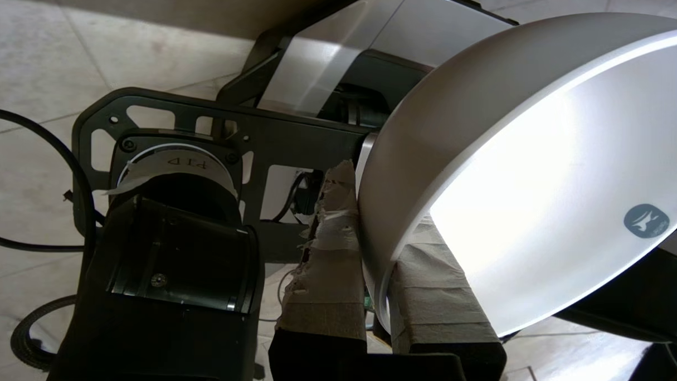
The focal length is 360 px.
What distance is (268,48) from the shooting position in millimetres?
520

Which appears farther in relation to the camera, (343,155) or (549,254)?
(343,155)

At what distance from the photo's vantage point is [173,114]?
29.8cm

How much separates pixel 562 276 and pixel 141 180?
10.00 inches

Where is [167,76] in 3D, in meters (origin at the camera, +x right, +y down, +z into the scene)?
(-0.317, -0.213, 0.676)

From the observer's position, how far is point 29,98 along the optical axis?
2.096 feet

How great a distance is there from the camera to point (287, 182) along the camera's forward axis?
35.3cm

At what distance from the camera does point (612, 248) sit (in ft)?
0.616

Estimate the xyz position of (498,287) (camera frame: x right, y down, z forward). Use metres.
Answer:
(0.088, 0.054, 0.200)

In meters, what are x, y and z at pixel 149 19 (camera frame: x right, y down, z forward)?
(-0.317, -0.285, 0.608)

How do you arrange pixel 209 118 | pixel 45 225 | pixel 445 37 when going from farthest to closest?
pixel 45 225, pixel 445 37, pixel 209 118

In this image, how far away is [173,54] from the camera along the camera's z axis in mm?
654

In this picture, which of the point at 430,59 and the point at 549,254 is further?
the point at 430,59

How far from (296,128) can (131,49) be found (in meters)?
0.481

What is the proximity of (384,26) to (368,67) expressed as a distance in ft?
0.198

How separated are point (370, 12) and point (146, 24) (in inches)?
15.75

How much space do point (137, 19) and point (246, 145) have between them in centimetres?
45.4

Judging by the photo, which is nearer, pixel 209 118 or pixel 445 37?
pixel 209 118

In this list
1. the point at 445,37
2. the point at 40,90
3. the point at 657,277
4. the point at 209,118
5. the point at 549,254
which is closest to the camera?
the point at 549,254

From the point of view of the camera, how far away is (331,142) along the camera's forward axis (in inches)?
13.52

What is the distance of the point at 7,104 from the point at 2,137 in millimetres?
66

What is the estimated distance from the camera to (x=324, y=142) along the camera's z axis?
34.1 centimetres

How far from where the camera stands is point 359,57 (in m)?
0.493
